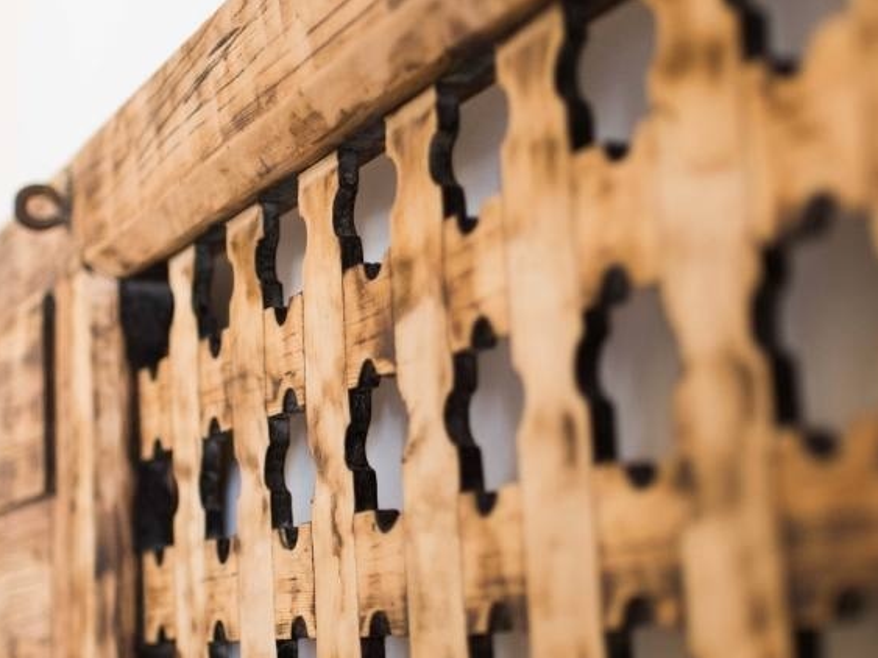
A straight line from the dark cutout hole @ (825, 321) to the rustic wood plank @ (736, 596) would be 9.4 centimeters long.
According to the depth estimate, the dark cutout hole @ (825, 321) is 64.0 centimeters from the camera.
